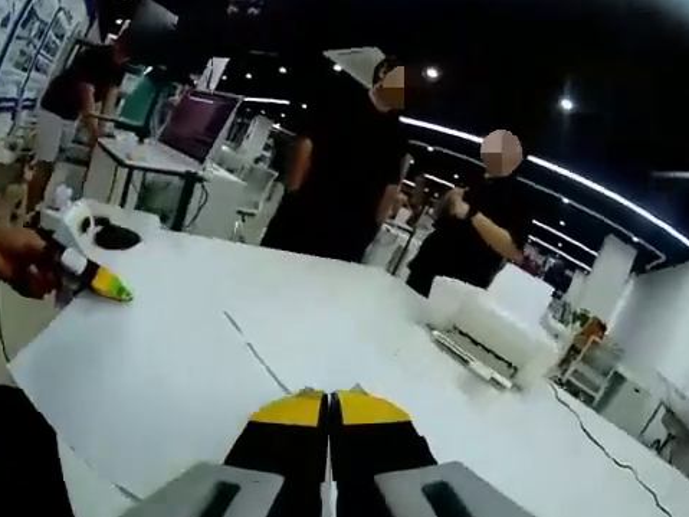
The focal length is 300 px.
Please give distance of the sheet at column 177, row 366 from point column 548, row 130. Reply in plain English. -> Measured in 3D, the distance from the sheet at column 177, row 366 to point column 548, row 130 is 401.1 centimeters.
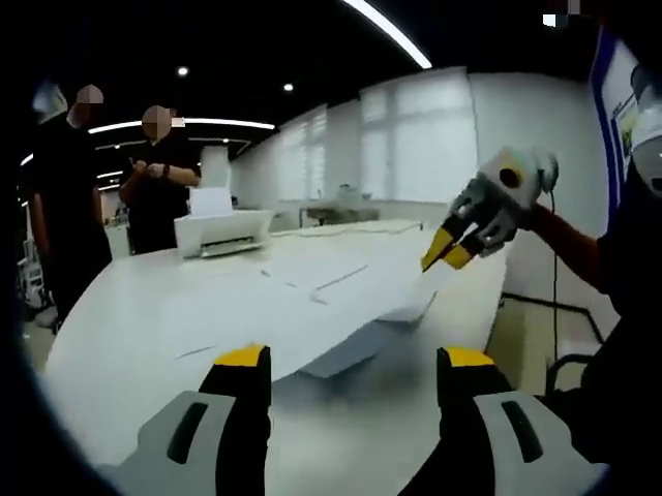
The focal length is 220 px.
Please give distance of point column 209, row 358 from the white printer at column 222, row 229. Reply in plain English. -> Measured in 3D, the distance from point column 209, row 358 to the white printer at column 222, row 229 is 66.5 centimeters.
